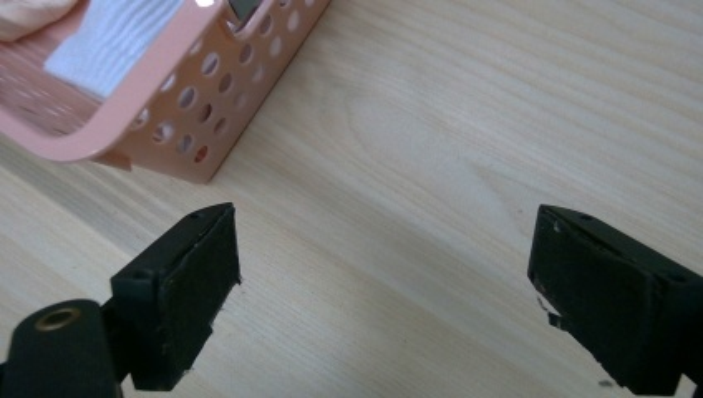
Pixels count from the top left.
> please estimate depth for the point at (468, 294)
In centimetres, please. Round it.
16 cm
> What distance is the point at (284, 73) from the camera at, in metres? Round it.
0.19 m
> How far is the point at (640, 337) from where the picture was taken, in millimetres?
63 mm
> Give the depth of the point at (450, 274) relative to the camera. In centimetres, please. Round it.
16 cm
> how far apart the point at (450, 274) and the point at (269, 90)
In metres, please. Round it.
0.13 m
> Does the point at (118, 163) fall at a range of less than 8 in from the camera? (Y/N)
Y
